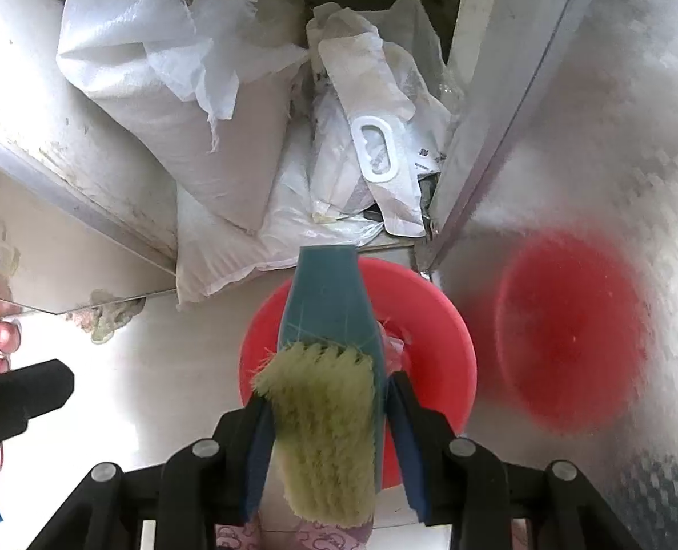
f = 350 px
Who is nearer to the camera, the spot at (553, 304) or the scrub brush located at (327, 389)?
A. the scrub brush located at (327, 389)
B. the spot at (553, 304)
A
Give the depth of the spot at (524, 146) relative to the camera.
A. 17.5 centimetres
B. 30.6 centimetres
A
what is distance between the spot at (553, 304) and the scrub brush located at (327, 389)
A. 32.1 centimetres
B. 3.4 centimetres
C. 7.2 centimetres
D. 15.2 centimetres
D
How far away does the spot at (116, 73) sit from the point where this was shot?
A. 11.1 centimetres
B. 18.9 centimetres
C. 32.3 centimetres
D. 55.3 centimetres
B
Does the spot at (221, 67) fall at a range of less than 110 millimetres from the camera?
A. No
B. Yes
A
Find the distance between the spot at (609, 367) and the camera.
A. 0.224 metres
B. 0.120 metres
B
